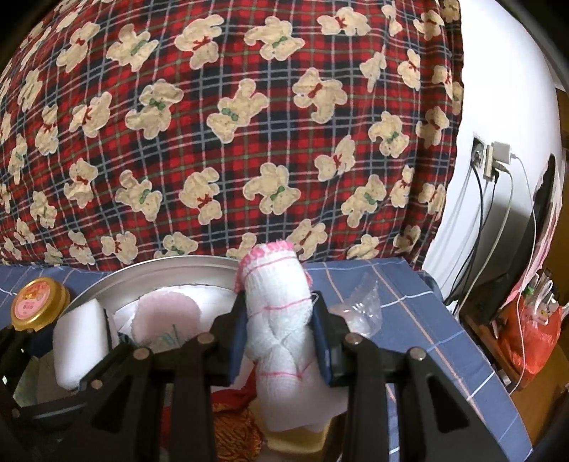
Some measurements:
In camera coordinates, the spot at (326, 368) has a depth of 2.8in.
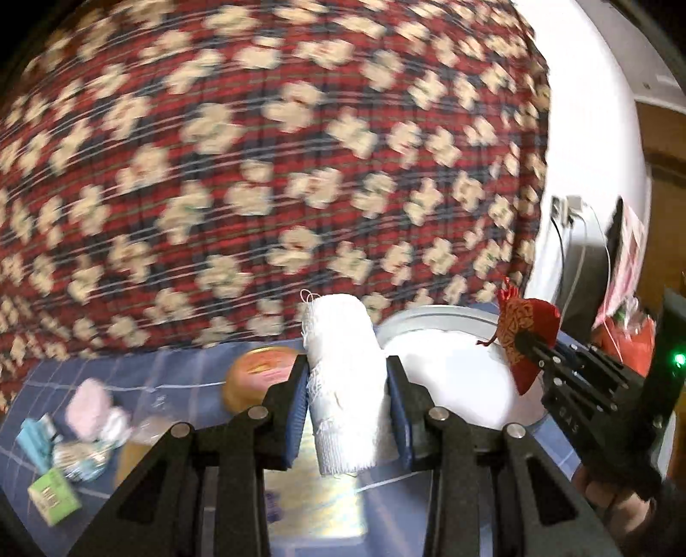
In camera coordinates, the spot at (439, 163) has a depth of 16.5in.
